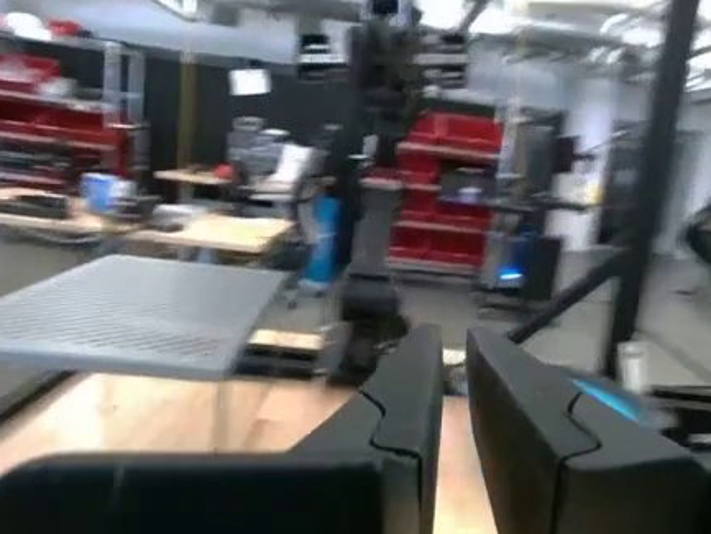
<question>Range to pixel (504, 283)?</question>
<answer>Around 4.07 meters.</answer>
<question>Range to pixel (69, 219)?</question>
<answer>Around 2.02 meters.</answer>
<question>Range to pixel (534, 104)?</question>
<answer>Around 4.51 meters.</answer>
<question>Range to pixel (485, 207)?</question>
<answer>Around 4.11 meters.</answer>
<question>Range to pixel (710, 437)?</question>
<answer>Around 0.72 meters.</answer>
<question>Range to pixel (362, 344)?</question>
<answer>Around 0.75 meters.</answer>
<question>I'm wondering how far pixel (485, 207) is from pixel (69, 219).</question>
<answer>Around 2.94 meters.</answer>
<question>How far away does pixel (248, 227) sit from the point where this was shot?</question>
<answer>Around 2.27 meters.</answer>
